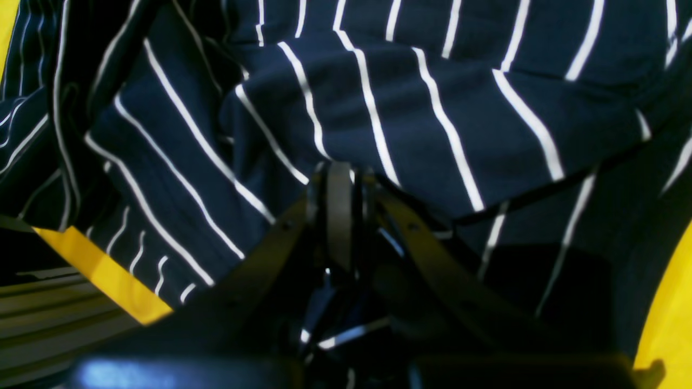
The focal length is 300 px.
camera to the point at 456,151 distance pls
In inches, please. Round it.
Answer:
About 4 in
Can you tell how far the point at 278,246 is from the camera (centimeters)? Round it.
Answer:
About 8 cm
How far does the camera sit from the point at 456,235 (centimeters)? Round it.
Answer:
About 12 cm
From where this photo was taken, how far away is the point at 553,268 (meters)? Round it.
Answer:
About 0.11 m
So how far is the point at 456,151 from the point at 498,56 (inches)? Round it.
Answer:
About 2 in
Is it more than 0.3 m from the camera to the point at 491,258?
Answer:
No
